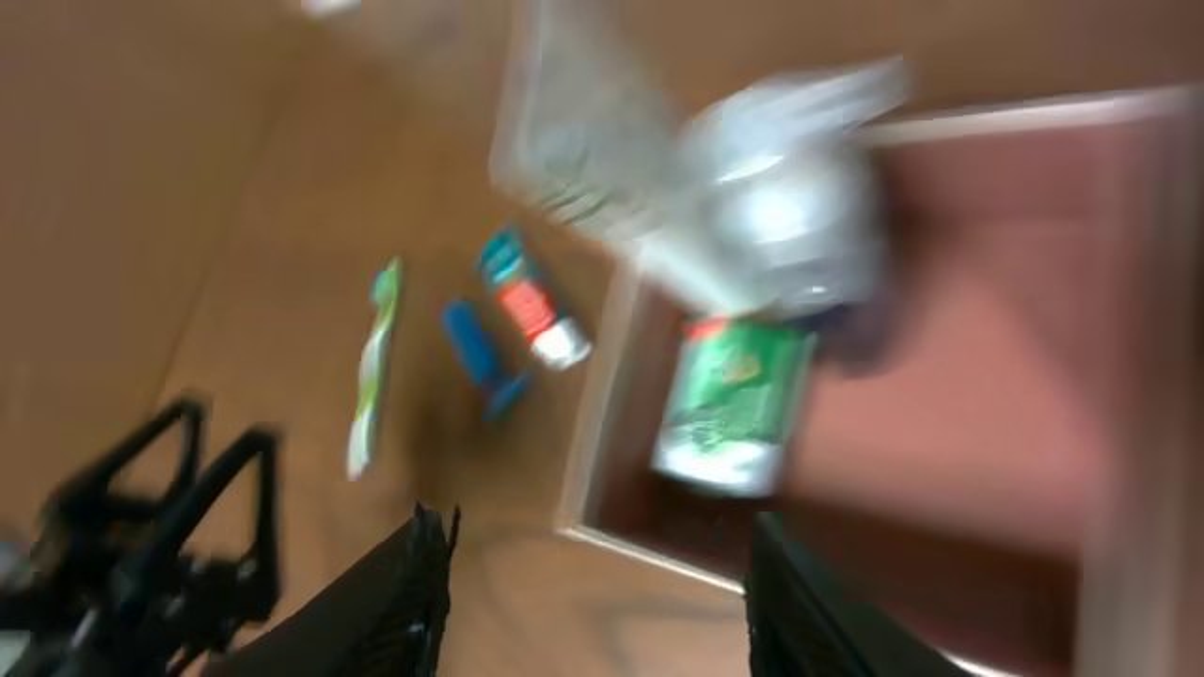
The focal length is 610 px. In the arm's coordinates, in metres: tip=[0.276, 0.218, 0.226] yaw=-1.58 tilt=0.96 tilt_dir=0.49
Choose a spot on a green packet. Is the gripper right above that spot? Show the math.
Green packet: pixel (740, 407)
Spot straight below the gripper: (886, 570)
Offset right in the picture ≈ -0.052 m
Offset up in the picture ≈ 0.077 m
Picture right, in the arm's axes = (cos(yaw), sin(yaw)) = (cos(-1.58), sin(-1.58)) = (-0.009, -1.000)
Picture up, in the arm's axes = (-sin(yaw), cos(yaw)) = (1.000, -0.009)
Move = offset right * picture right + offset up * picture up = -0.052 * (-0.009, -1.000) + 0.077 * (1.000, -0.009) = (0.077, 0.051) m
Target = tip + move = (0.276, 0.218) + (0.077, 0.051) = (0.353, 0.269) m
Length of the move = sqrt(0.077^2 + 0.051^2) = 0.092 m
Lined up (within 0.02 m)? 0.092 >= 0.02, so no
